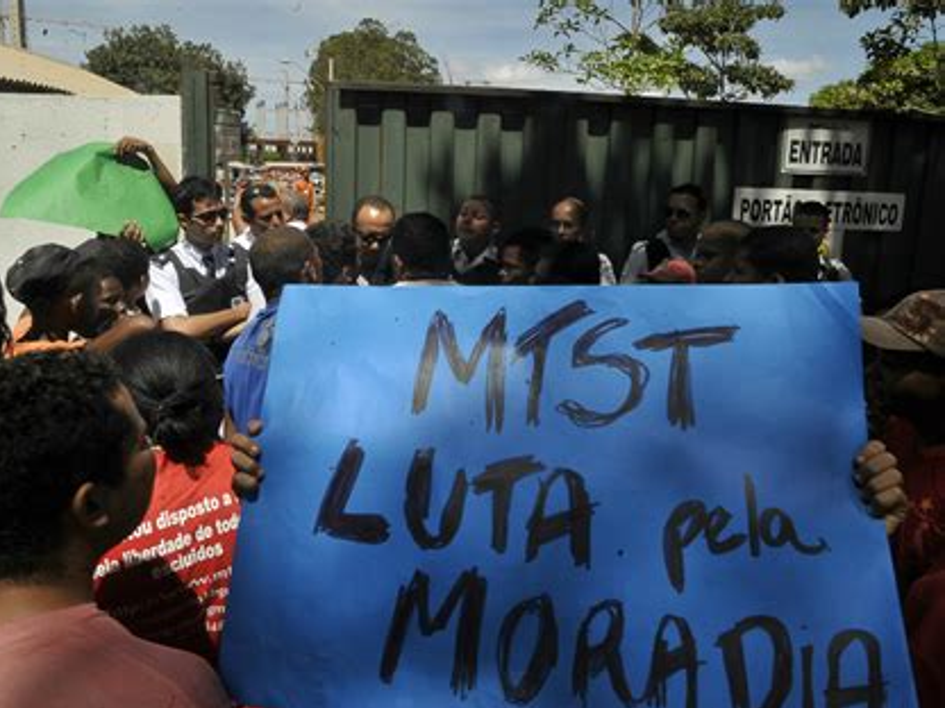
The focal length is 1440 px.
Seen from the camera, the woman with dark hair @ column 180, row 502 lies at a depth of 307 cm.
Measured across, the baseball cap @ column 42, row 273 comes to 15 cm.
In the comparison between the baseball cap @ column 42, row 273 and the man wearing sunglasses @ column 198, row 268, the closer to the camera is the baseball cap.
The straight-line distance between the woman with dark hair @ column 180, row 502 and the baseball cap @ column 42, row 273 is 109 cm.
